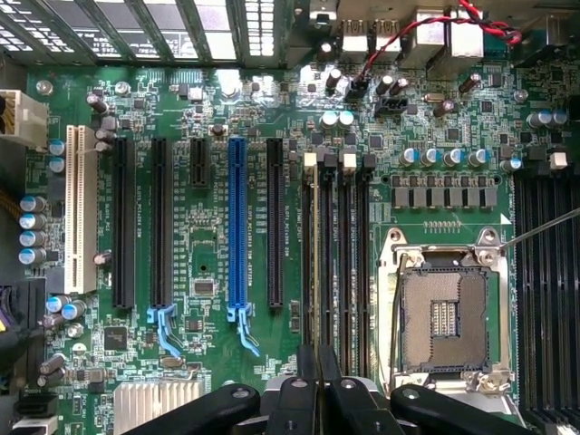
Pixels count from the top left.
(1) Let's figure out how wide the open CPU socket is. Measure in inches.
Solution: ~3.0 inches.
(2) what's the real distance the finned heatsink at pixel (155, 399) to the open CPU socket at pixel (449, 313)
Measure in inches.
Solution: ~6.6 inches.
